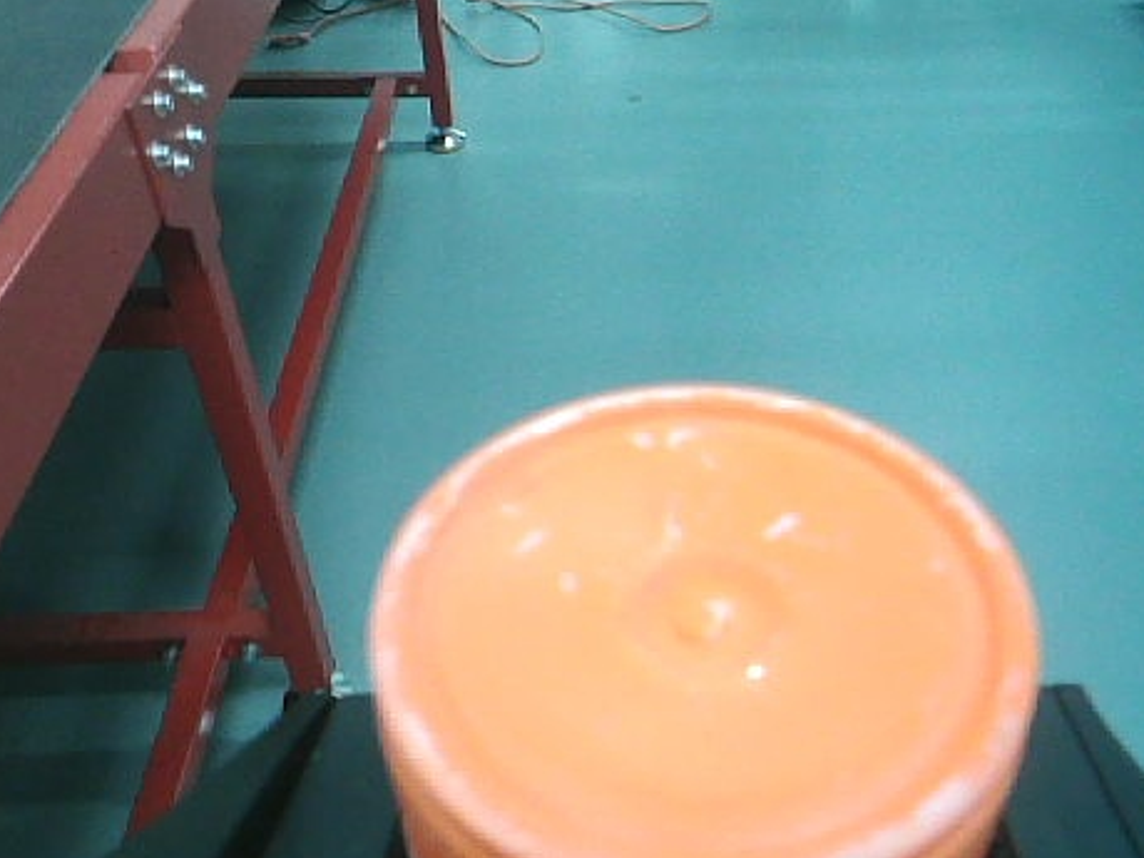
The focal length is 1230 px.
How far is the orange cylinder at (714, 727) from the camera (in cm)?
8.7
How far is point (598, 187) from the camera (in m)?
2.256
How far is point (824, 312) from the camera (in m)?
1.983
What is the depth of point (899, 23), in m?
2.811
